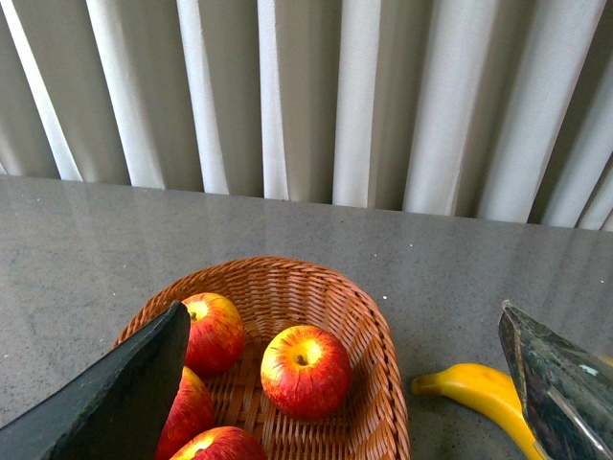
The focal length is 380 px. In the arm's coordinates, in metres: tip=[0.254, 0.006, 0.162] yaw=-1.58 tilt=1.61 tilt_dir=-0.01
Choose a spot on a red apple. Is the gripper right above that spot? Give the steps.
Red apple: pixel (305, 373)
Where the gripper would land: below the picture
Gap right in the picture ≈ -0.005 m
Gap up in the picture ≈ 0.122 m
Picture right, in the arm's axes = (cos(yaw), sin(yaw)) = (cos(-1.58), sin(-1.58)) = (-0.009, -1.000)
Picture up, in the arm's axes = (-sin(yaw), cos(yaw)) = (1.000, -0.009)
Move = gap right × picture right + gap up × picture up = -0.005 × (-0.009, -1.000) + 0.122 × (1.000, -0.009) = (0.122, 0.004) m
New position = tip + move = (0.254, 0.006) + (0.122, 0.004) = (0.376, 0.010) m
Length of the move = √(0.122² + 0.004²) = 0.122 m
Lined up (within 0.02 m)? 0.122 ≥ 0.02, so no
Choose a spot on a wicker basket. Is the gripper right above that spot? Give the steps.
Wicker basket: pixel (278, 292)
Where the gripper would land: below the picture
Gap right in the picture ≈ -0.033 m
Gap up in the picture ≈ 0.263 m
Picture right, in the arm's axes = (cos(yaw), sin(yaw)) = (cos(-1.58), sin(-1.58)) = (-0.009, -1.000)
Picture up, in the arm's axes = (-sin(yaw), cos(yaw)) = (1.000, -0.009)
Move = gap right × picture right + gap up × picture up = -0.033 × (-0.009, -1.000) + 0.263 × (1.000, -0.009) = (0.263, 0.031) m
New position = tip + move = (0.254, 0.006) + (0.263, 0.031) = (0.517, 0.037) m
Length of the move = √(0.263² + 0.031²) = 0.265 m
Lined up (within 0.02 m)? 0.265 ≥ 0.02, so no
